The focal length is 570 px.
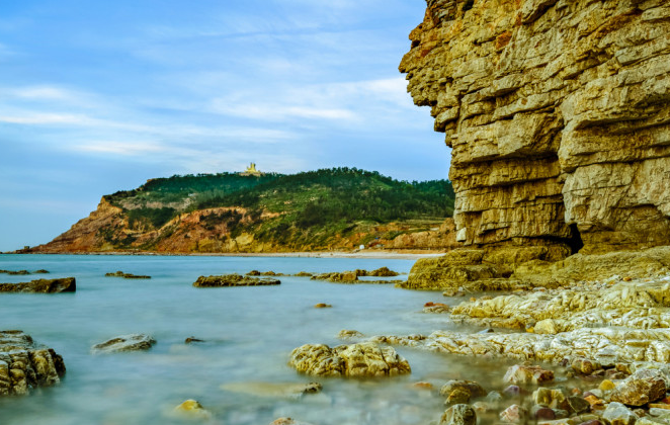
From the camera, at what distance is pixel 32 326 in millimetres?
12694

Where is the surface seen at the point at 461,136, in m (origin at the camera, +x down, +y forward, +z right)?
(-2.89, 21.36, 4.41)

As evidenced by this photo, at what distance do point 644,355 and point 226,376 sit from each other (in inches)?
201

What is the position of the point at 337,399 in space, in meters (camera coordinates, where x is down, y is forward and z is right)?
(1.95, 6.23, -0.03)

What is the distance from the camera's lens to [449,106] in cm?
2193

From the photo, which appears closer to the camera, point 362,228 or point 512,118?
point 512,118

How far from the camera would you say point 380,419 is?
215 inches

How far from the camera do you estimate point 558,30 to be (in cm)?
1734

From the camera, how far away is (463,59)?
69.6 ft

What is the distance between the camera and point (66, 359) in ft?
27.9

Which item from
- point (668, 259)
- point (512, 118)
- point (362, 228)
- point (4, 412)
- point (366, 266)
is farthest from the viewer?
point (362, 228)

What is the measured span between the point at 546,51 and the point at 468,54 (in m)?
3.63

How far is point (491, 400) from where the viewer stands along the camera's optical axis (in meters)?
6.05

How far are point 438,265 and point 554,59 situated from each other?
8293mm

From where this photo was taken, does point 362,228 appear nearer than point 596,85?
No

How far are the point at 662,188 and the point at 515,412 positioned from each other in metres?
13.1

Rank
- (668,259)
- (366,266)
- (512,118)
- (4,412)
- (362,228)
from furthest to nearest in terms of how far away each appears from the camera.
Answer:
(362,228)
(366,266)
(512,118)
(668,259)
(4,412)

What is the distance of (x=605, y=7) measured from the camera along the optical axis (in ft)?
51.6

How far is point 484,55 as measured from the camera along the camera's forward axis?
2042cm

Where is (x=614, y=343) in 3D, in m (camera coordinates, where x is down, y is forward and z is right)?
(1.64, 8.02, 3.51)

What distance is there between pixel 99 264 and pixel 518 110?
176ft

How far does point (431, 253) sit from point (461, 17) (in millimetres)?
43862
